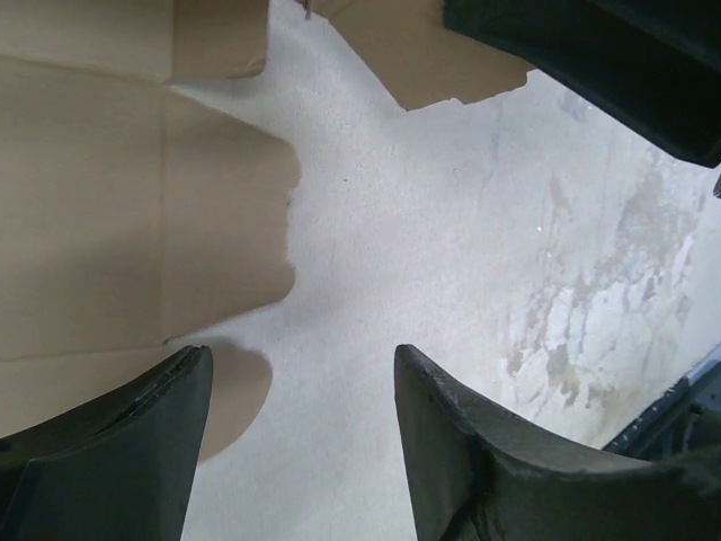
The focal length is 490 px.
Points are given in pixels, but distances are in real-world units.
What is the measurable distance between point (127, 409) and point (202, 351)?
0.05 meters

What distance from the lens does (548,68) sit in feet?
0.43

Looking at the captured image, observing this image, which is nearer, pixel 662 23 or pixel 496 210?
pixel 662 23

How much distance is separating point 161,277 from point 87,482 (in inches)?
4.43

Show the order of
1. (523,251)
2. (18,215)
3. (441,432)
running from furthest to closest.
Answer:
(523,251)
(18,215)
(441,432)

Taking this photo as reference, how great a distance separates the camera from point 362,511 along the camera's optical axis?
23.4 cm

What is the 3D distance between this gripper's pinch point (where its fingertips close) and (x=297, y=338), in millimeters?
61

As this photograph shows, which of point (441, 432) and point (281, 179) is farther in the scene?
point (281, 179)

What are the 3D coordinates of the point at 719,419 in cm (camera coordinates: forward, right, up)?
(40.7, 28.8, -12.0)

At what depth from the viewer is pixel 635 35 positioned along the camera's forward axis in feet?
0.38

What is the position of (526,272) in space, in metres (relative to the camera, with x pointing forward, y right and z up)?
(0.301, 0.100, -0.001)

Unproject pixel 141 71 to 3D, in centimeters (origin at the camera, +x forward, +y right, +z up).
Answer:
(16.3, -7.7, 6.9)

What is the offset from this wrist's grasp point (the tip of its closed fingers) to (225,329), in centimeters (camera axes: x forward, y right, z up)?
(4.0, -3.5, 0.3)

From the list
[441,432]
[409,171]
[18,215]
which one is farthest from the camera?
[409,171]

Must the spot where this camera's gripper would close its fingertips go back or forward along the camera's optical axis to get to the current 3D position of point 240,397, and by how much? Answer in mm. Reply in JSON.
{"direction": "forward", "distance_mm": 45}

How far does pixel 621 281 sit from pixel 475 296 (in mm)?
160

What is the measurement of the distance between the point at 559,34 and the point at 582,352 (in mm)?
268

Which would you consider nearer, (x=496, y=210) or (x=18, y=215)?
(x=18, y=215)

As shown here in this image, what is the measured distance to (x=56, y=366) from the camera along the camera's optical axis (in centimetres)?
15.2

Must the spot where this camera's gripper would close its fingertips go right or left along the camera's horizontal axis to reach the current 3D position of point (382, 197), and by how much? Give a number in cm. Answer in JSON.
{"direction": "right", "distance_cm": 2.8}

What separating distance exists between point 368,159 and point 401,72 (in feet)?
0.17

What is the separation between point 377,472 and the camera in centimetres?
23.9

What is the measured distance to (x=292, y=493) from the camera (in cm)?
21.0

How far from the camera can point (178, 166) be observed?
0.568 feet

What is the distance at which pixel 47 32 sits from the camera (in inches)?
5.75

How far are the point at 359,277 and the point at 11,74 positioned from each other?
150mm

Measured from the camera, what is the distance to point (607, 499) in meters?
0.04
